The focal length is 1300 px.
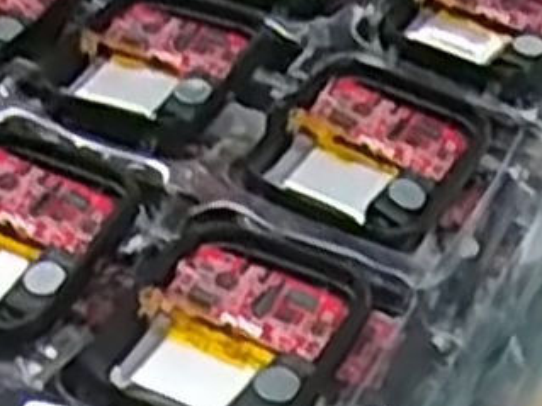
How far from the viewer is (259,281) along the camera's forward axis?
0.230 m

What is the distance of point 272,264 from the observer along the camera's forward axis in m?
0.233

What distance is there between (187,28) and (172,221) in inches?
2.34

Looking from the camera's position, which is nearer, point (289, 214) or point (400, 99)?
point (289, 214)

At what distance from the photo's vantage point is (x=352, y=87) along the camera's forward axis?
26.8 centimetres

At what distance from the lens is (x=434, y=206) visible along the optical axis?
247mm

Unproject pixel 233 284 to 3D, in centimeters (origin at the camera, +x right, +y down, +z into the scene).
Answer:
(-0.7, 1.4, 23.0)

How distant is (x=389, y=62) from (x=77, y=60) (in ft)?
0.218

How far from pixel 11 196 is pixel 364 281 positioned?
68 millimetres

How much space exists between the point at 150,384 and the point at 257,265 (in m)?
0.031

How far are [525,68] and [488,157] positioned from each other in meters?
0.031

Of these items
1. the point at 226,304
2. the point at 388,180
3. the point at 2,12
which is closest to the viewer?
the point at 226,304

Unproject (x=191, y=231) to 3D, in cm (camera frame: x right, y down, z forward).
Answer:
(-1.5, 0.5, 23.6)

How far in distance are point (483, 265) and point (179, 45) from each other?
0.265 feet

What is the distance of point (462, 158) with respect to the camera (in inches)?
10.07

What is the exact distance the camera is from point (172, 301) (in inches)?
8.91

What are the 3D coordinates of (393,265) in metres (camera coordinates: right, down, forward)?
(0.022, 0.011, 0.232)

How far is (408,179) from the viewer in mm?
249

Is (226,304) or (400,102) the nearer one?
(226,304)

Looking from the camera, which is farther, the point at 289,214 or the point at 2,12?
the point at 2,12

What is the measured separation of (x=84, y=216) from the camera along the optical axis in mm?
239

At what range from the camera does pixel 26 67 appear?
0.272 metres

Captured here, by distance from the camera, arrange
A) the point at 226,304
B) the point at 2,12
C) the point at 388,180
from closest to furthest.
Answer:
the point at 226,304 → the point at 388,180 → the point at 2,12
